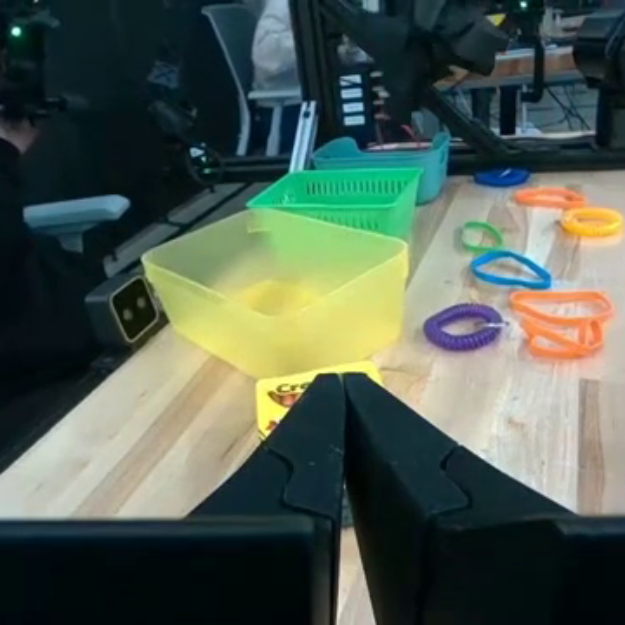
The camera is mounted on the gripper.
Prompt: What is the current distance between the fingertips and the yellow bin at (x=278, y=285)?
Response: 0.400 meters.

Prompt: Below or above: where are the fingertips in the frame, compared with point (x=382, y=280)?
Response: Below.

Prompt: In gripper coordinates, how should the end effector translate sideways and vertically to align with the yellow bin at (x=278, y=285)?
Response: Left by 0.028 meters, down by 0.101 meters.

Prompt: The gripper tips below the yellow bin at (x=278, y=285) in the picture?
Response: Yes.

